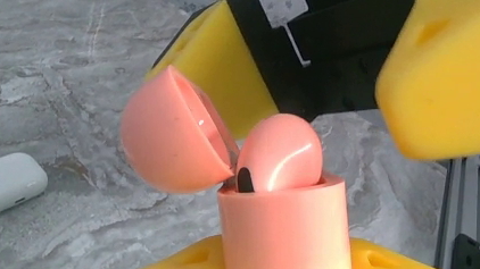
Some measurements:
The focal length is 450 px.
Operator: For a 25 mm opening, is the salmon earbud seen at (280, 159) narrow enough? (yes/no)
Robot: yes
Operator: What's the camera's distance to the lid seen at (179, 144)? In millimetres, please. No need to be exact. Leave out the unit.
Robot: 84
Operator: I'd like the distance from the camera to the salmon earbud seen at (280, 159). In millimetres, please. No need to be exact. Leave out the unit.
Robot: 70
